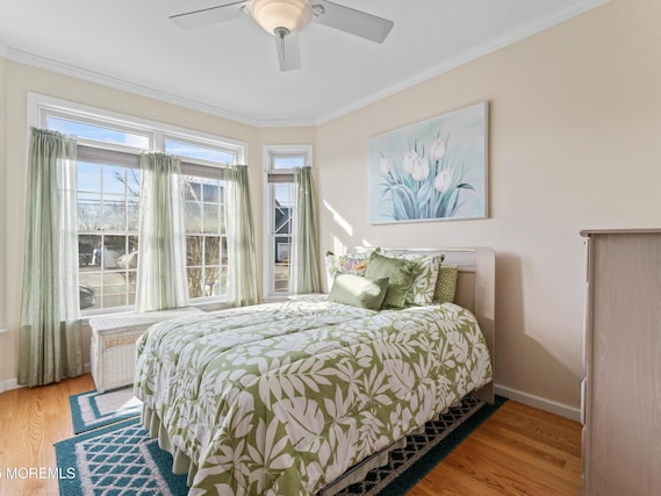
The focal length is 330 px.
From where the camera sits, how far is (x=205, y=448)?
1.25 m

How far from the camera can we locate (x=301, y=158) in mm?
4196

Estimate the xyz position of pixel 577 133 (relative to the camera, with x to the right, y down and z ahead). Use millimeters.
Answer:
(1623, -755, 2163)

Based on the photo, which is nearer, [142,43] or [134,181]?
[142,43]

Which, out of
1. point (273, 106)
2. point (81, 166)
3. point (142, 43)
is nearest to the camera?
point (142, 43)

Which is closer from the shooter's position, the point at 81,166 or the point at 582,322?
the point at 582,322

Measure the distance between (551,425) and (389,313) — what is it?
126 centimetres

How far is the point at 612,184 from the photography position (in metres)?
2.03

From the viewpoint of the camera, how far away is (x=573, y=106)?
7.15 ft

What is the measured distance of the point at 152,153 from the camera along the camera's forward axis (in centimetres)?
328

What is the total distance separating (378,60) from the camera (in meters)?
2.78

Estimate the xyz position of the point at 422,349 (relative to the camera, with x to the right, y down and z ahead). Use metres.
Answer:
(0.51, 0.56, 1.84)

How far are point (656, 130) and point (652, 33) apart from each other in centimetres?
56

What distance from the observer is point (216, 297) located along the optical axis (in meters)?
3.86

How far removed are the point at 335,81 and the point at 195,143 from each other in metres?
1.70

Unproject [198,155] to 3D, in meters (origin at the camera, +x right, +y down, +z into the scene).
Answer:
(-1.50, -1.05, 3.74)

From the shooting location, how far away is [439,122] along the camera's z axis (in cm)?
284

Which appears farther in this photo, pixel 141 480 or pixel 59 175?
pixel 59 175

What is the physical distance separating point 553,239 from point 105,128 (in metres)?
3.90

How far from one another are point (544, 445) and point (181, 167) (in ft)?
12.4

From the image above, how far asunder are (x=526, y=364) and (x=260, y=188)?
330 cm

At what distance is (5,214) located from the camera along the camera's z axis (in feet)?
8.56

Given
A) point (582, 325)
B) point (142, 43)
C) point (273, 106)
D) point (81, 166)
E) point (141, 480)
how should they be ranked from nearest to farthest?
point (141, 480) → point (582, 325) → point (142, 43) → point (81, 166) → point (273, 106)
